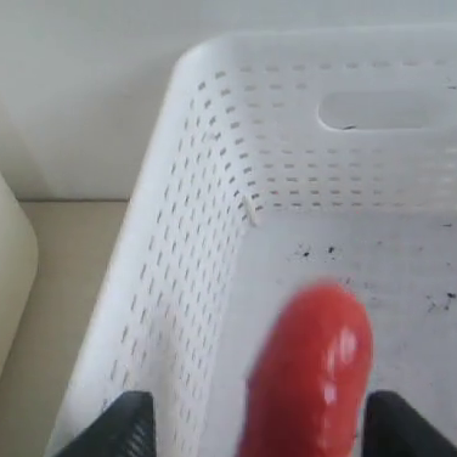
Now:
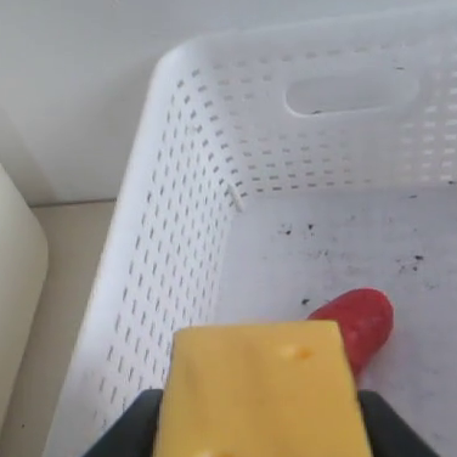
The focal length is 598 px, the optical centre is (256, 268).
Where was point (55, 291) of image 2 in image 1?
[43, 299]
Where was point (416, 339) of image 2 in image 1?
[445, 391]
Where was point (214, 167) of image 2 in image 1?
[230, 177]
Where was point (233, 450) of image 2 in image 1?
out of view
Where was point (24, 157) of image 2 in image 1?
[18, 147]
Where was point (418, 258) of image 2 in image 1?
[451, 296]
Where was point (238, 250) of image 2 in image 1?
[249, 271]
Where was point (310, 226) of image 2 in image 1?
[331, 249]
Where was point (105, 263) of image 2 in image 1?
[106, 299]
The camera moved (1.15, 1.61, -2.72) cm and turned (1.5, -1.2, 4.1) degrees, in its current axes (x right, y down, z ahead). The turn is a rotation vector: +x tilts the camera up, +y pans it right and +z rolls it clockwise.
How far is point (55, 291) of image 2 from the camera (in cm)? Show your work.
Match in image 1: (43, 299)
Lens distortion: small
Without the rotation = (43, 299) rotated by (-1.5, 1.2, -4.1) degrees = (60, 329)
Shift in y = 329 - 291 = 38 px
Pixels from centre = 329 - 268 = 61 px
Depth = (focal length * move down - pixels from centre * move ahead) / shift = (598 * 1.61 - 61 * (-2.72)) / 38 = (962.78 - (-165.92)) / 38 = 1128.7 / 38 = 29.7 cm
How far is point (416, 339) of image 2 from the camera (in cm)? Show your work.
Match in image 1: (445, 391)
Lens distortion: small
Without the rotation = (445, 391) rotated by (-1.5, 1.2, -4.1) degrees = (469, 394)
Shift in y = 394 - 339 = 55 px
Pixels from centre = 394 - 268 = 126 px
Depth = (focal length * move down - pixels from centre * move ahead) / shift = (598 * 1.61 - 126 * (-2.72)) / 55 = (962.78 - (-342.72)) / 55 = 1305.5 / 55 = 23.7 cm
